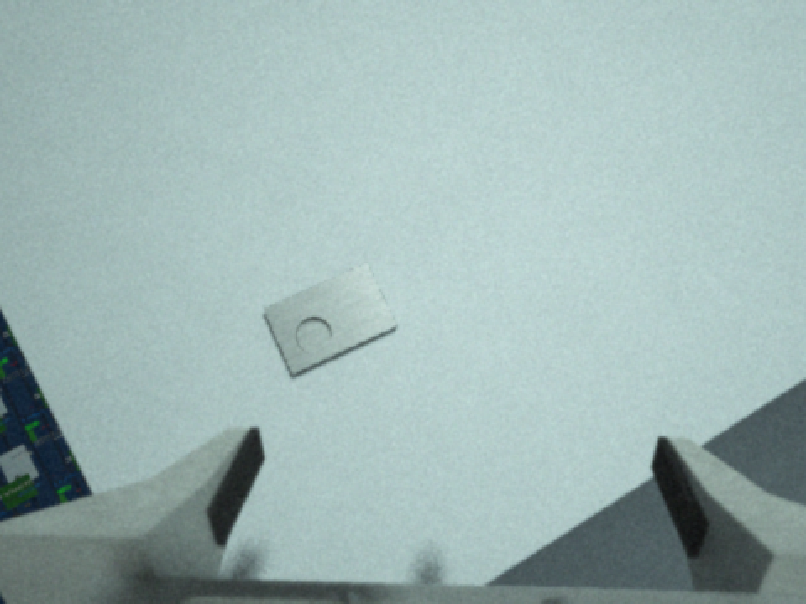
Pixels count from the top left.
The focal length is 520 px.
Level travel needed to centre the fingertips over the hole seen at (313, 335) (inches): 3.4
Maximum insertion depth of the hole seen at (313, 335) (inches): 0.2
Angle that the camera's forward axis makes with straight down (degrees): 7
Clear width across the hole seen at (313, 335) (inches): 1.0
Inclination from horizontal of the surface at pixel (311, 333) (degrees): 1
